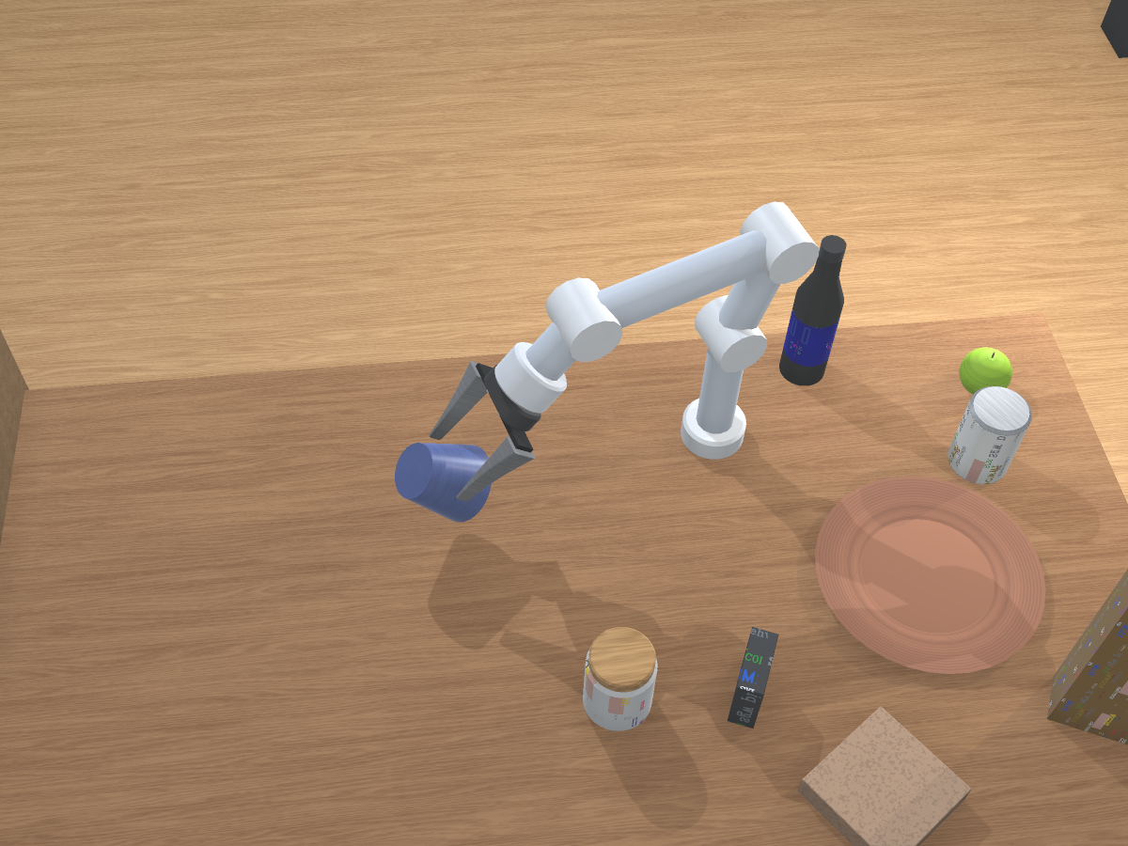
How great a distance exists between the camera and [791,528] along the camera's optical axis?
5.300ft

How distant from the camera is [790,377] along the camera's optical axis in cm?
174.7

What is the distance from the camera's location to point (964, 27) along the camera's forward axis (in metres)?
3.309

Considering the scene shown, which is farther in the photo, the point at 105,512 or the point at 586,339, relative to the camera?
the point at 105,512

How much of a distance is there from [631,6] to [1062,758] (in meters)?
2.379

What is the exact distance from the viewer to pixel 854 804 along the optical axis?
137.6cm

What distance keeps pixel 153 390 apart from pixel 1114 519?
121.4cm

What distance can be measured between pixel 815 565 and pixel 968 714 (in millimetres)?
236

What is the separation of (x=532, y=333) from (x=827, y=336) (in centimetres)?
107.7

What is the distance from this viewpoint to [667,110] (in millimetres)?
3095

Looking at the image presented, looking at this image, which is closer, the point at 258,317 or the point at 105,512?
the point at 105,512

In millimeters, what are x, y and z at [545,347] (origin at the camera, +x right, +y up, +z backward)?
(-19, 80, -1412)

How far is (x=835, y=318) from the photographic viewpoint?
5.422 feet

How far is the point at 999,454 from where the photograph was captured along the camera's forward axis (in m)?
1.606

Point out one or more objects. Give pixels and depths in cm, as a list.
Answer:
- box (753, 678): 140.2 cm
- bottle (815, 317): 164.4 cm

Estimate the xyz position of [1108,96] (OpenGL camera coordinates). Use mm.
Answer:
(1287, 772, -3161)

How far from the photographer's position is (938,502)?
163.0 centimetres
